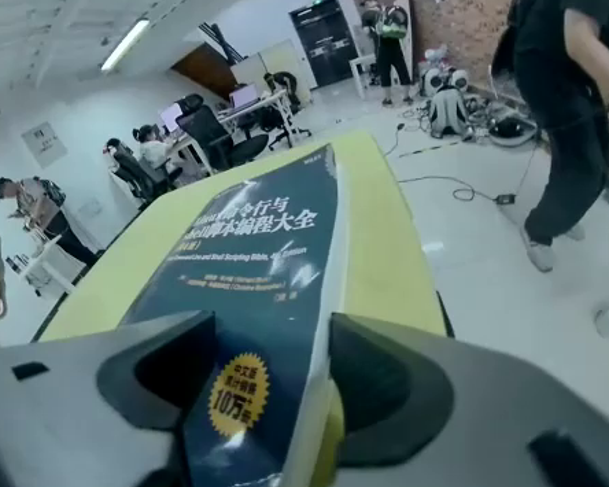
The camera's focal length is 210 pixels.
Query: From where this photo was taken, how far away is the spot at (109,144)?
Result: 155.2 centimeters
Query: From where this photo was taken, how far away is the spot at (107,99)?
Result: 217.7 centimeters
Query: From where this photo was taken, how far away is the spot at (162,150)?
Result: 198.8 centimeters
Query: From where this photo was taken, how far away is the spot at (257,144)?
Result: 175.5 centimeters
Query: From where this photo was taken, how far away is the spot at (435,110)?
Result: 151.1 centimeters
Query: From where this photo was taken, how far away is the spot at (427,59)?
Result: 243.1 centimeters
